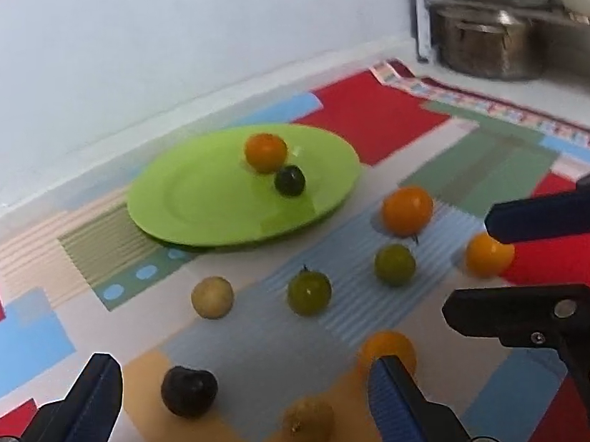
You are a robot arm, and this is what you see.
If this image were rotated a full 360 degrees, on which side of the orange fruit seen at [406, 212] would the small dark fruit seen at [187, 390] be, left or right?
Left
If your eyes travel down the frame, which of the orange fruit seen at [406, 212] or the small dark fruit seen at [187, 390] is the final one they meet?
The small dark fruit
If the image were displayed upside down on a monitor, which of the orange fruit seen at [406, 212] or the small dark fruit seen at [187, 390] would a viewer see further up the screen?
The small dark fruit
Does a push to the right in the image carry the small dark fruit seen at [187, 390] away from or toward the orange fruit seen at [406, 212]?
Toward
